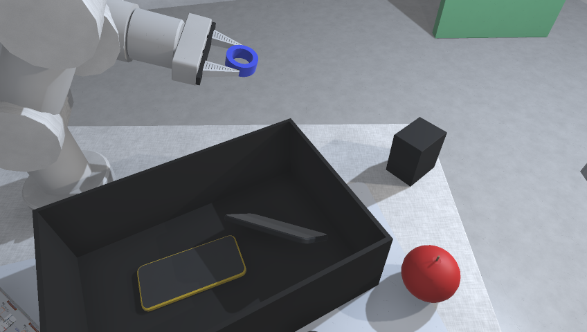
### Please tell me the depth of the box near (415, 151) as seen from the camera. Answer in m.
About 0.60 metres.

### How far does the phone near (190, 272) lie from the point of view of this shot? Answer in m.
About 0.54 metres.

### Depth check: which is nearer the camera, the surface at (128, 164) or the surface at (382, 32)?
The surface at (128, 164).

